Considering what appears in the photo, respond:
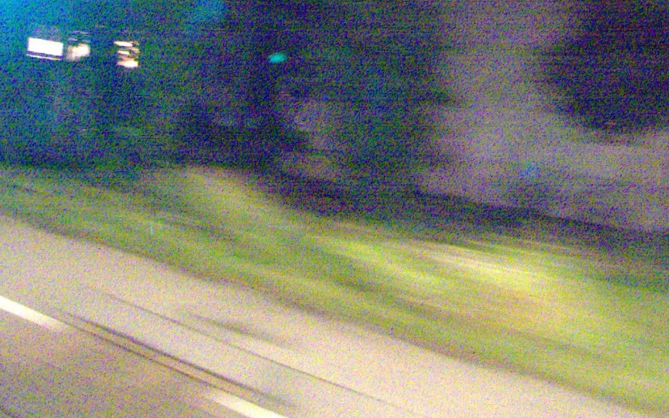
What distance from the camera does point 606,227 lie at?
15.3 m

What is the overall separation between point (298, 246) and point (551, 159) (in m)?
11.1

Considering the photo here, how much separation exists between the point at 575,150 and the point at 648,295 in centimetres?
974

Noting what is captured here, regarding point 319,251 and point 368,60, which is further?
point 368,60

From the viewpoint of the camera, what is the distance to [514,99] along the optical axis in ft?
54.7

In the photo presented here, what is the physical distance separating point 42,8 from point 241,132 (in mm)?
9844

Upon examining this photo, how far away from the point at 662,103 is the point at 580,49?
1249 mm

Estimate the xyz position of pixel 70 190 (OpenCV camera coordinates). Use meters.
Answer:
(-3.37, -0.26, 9.54)

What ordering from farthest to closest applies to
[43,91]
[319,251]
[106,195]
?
[43,91], [106,195], [319,251]

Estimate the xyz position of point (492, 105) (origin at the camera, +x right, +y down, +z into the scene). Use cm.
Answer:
(395, -248, 1703)

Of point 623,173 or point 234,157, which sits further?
point 234,157

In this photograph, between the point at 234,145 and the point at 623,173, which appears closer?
the point at 623,173

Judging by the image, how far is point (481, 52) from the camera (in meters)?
17.1

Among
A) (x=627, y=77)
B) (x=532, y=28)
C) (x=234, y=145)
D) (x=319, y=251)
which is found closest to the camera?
(x=319, y=251)

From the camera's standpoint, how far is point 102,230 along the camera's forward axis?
677 centimetres

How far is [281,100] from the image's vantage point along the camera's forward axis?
38535mm

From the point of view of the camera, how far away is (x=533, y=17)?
1628 cm

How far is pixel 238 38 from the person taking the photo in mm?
38010

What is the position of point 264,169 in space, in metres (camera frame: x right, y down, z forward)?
(-1.77, -1.02, 18.60)

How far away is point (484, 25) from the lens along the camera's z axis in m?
17.0

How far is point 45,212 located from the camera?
7385 millimetres

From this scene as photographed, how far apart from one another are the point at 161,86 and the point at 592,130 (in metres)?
5.98

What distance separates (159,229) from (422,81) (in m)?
4.55
